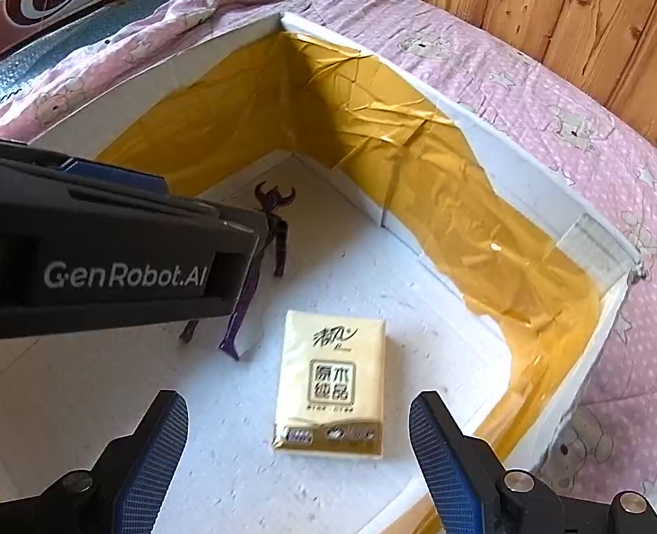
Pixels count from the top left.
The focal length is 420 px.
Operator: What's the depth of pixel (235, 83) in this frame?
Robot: 22.4cm
